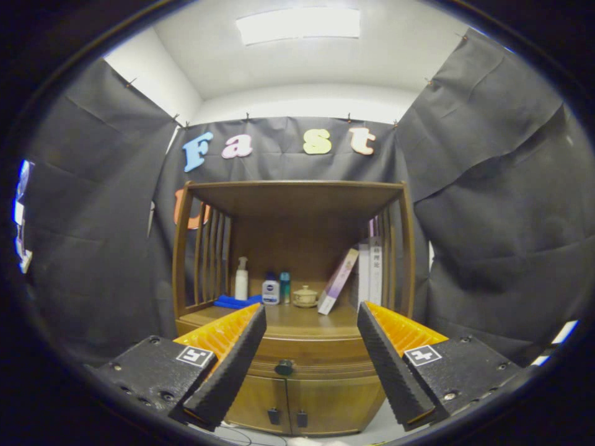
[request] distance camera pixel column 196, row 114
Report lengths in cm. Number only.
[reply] 206.9
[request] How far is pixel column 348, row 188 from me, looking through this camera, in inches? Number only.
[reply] 17.2
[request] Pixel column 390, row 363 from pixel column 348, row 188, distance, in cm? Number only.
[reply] 41.4
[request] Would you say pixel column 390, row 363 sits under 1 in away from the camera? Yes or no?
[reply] no
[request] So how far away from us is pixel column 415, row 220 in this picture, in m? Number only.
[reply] 0.991
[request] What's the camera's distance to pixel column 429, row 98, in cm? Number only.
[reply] 74.8
